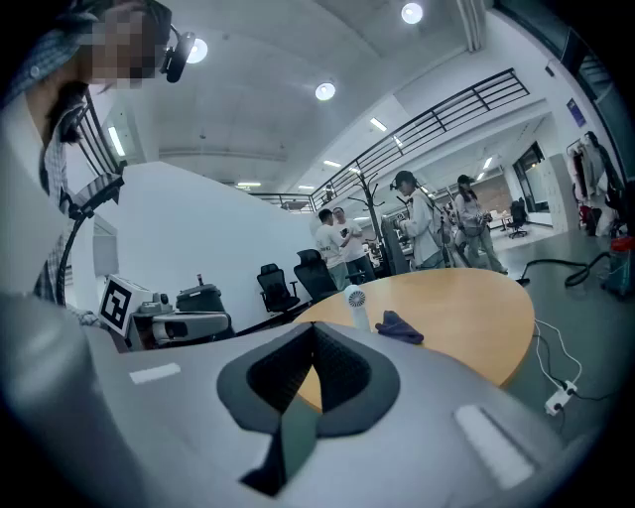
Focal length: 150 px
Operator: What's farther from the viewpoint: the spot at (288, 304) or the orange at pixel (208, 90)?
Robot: not found
Operator: Please estimate how far the spot at (230, 142) lies from the cloth at pixel (399, 326).
Robot: 5.62 m
Operator: More than 8 m between the camera and the spot at (217, 156)?
Robot: no
